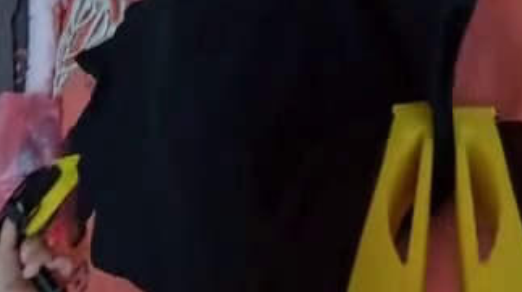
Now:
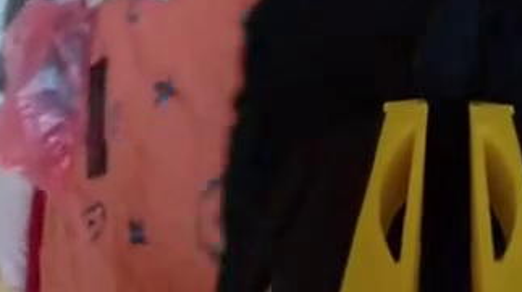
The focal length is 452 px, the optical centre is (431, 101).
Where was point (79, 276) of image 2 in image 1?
out of view
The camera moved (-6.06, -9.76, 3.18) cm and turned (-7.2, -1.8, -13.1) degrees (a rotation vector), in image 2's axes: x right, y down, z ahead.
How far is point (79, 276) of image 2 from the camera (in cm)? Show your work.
Same point in image 1: out of view, so can't triangulate
Depth: about 57.3 cm
